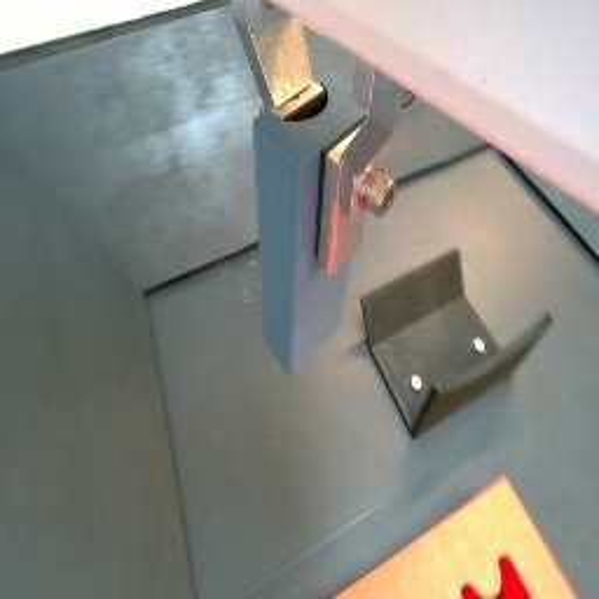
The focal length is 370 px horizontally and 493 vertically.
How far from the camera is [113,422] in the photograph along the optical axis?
29.8cm

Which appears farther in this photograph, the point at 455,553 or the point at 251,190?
the point at 251,190

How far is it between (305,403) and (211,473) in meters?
0.098

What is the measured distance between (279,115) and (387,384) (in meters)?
0.267

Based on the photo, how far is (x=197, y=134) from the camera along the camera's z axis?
15.94 inches

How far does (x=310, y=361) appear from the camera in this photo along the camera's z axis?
37.2cm

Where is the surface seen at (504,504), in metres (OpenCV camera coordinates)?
(0.153, 0.110, 0.262)

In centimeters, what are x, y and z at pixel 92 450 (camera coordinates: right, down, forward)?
(-15.0, 8.4, 27.3)

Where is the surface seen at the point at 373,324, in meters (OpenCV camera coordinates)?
(0.081, 0.017, 0.366)

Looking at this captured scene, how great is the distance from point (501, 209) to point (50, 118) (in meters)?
0.524

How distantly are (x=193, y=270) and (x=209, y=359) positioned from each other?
0.294 feet

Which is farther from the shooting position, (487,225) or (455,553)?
(487,225)

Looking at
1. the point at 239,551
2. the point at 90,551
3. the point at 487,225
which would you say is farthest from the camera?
the point at 487,225

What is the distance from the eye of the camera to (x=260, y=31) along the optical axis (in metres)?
0.120

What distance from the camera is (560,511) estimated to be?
0.305 meters

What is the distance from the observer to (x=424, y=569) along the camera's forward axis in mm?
244

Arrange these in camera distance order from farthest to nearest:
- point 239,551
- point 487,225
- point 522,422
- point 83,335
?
point 487,225
point 522,422
point 83,335
point 239,551

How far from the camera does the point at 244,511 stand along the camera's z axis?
1.016 feet

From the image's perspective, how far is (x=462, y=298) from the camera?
394 mm

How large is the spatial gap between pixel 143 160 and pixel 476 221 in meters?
0.397

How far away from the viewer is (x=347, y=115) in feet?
0.424

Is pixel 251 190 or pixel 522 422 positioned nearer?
pixel 522 422

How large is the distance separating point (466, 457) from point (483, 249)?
0.200 m
